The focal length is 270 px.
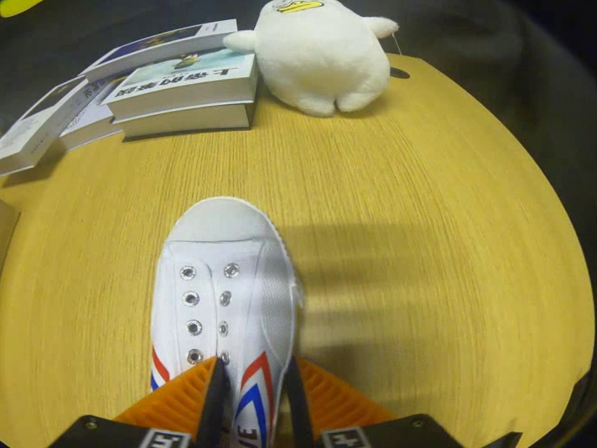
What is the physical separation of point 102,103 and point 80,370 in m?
0.317

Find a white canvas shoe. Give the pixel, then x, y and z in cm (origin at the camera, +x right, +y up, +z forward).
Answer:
[223,296], at (-4.0, -4.4, 13.8)

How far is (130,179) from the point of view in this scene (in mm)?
251

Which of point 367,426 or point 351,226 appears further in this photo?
point 351,226

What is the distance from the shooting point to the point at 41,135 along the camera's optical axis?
233 mm

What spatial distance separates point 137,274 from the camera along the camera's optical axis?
0.643 feet

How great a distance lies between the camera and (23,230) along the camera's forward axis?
0.722 feet

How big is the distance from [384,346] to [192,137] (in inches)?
11.74

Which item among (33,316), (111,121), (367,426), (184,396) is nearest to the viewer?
(367,426)

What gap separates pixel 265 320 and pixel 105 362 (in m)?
0.154

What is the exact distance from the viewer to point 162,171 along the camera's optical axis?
0.837 feet

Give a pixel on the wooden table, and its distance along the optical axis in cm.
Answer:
(423, 279), 19.6 cm

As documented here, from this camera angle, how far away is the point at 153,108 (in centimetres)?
24.6

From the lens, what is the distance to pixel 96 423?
48mm

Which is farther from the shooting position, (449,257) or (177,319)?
(449,257)

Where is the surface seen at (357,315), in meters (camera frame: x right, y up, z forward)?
(0.044, -0.072, 0.182)

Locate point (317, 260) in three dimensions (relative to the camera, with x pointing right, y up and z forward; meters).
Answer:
(0.015, -0.031, 0.205)

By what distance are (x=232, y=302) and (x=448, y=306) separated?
163 mm

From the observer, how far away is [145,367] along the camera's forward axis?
0.154 metres

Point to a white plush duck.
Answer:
[320, 53]
